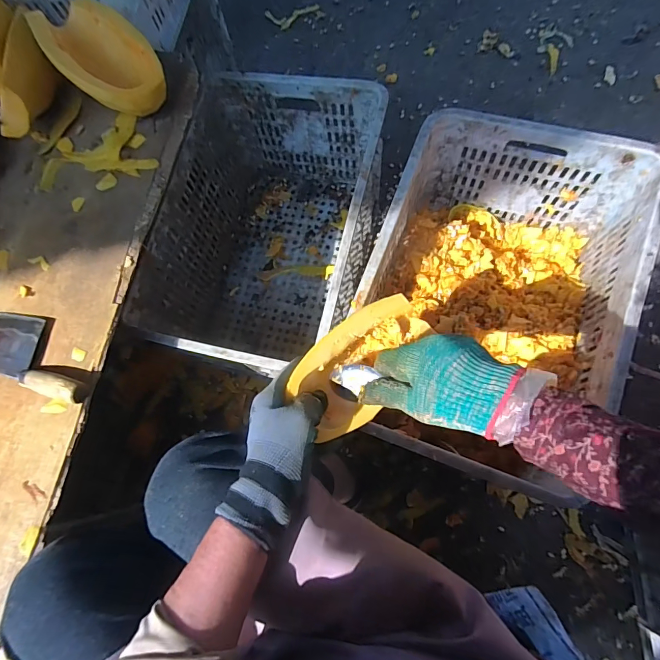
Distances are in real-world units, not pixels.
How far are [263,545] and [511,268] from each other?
610mm

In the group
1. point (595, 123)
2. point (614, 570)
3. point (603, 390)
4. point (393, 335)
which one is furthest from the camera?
point (595, 123)

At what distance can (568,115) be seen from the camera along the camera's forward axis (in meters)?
0.906

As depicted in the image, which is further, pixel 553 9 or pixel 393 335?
pixel 553 9

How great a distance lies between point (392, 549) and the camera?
33.7 cm

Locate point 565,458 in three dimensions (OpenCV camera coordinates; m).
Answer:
(0.160, 0.089, 0.275)

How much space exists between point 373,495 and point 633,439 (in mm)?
538

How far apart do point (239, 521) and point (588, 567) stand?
2.226ft

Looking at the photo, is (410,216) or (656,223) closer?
(656,223)

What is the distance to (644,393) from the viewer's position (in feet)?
2.496

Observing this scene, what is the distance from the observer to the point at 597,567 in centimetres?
67.0

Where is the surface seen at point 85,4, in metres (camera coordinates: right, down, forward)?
(-0.344, -0.452, 0.546)

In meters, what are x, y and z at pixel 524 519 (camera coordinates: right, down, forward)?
(0.341, 0.338, 0.699)

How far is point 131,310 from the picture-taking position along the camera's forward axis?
0.613 metres

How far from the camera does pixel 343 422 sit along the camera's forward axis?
38.2 cm

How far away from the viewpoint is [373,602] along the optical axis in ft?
1.041

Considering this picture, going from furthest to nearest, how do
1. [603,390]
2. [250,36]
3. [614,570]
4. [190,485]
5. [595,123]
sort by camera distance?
[250,36] > [595,123] > [614,570] > [603,390] > [190,485]

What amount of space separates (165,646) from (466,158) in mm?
761

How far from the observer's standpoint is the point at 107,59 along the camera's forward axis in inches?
23.40

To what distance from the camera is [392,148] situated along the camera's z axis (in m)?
0.933

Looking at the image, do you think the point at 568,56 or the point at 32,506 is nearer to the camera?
the point at 32,506

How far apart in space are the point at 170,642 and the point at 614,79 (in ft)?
4.071

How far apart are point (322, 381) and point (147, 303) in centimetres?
41.5
